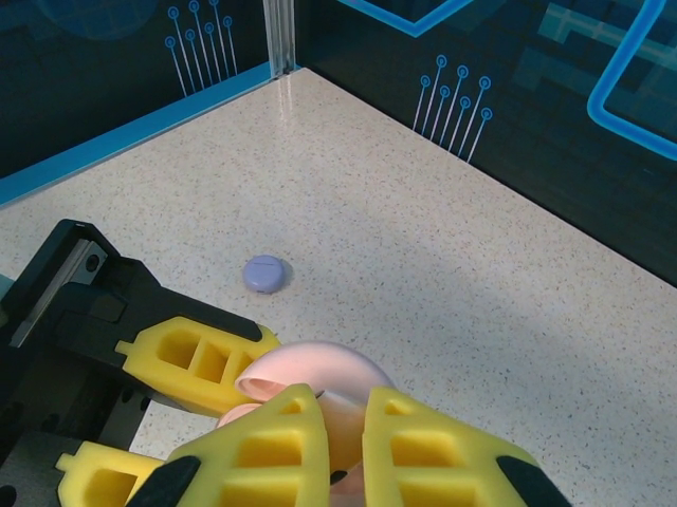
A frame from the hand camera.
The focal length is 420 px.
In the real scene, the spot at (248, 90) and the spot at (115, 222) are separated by 354 millimetres, point to point.
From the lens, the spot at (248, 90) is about 750 millimetres away.
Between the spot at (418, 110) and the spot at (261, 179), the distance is 278 millimetres.
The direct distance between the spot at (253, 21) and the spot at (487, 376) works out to 706 millimetres.
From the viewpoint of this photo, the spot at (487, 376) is 443 millimetres away.
